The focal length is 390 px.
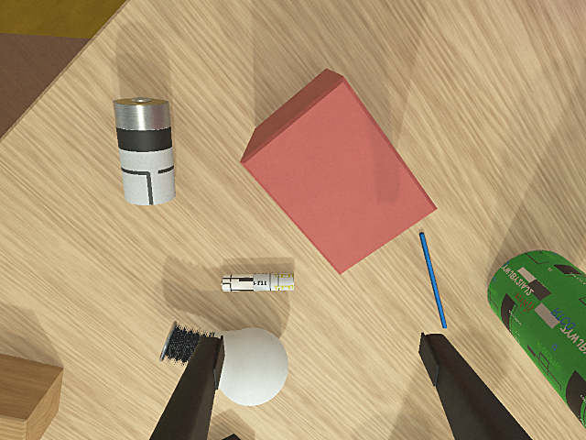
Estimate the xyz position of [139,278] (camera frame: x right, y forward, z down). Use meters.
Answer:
(-0.097, 0.245, 0.037)

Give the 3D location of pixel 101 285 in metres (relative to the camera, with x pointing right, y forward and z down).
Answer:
(-0.123, 0.247, 0.042)

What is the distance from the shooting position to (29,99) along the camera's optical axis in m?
1.11

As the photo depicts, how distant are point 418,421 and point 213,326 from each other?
17.6 centimetres

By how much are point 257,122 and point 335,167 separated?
7.9 cm

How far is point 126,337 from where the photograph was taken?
26.4cm

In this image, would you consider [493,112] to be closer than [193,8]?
No

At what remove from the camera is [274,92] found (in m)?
0.20

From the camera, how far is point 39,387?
0.26 meters

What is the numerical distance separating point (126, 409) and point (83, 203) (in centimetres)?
16.5

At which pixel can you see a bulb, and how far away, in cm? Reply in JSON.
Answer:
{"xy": [244, 362], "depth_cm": 22.4}

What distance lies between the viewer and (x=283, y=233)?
233mm

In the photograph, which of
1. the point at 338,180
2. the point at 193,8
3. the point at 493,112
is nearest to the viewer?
the point at 338,180

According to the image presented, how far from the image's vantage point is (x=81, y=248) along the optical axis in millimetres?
237

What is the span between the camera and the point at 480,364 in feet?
0.91

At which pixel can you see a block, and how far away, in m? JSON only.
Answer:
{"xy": [335, 172], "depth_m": 0.145}

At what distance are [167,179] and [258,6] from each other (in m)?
0.10

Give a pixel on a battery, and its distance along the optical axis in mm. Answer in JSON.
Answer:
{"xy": [257, 281], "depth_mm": 236}

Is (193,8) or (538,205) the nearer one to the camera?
(193,8)

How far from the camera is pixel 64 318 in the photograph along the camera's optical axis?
257 millimetres
